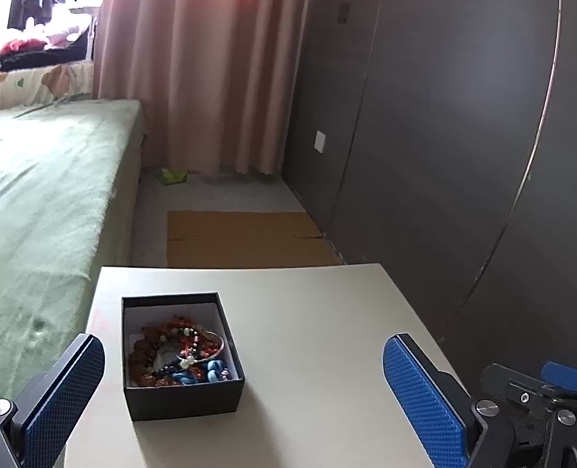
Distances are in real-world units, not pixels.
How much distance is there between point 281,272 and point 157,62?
4.577 ft

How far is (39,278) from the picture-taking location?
1.168 ft

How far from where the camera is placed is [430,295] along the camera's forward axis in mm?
855

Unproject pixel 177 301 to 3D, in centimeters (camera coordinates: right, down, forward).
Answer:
(-11.4, 7.0, 32.6)

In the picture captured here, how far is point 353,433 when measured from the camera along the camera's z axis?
282 millimetres

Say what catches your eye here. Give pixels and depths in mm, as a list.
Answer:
- dark wardrobe wall [483,107]: 654 mm
- small black box [185,396]: 243 mm
- cream table [294,447]: 260 mm

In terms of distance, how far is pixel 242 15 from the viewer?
134.5 centimetres

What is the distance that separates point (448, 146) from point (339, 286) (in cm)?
54.8

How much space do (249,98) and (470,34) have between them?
1150 millimetres

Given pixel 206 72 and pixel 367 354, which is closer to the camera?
pixel 367 354

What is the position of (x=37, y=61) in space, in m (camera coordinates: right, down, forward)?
(-1.290, -0.943, 1.219)

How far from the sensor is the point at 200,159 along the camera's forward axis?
5.483ft

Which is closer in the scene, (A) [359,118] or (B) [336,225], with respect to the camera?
(A) [359,118]

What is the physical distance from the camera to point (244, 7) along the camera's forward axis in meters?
1.327

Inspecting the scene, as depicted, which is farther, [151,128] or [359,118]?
[151,128]

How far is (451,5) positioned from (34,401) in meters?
1.048

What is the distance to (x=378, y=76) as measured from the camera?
103.5cm

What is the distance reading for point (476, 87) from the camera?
66.3cm
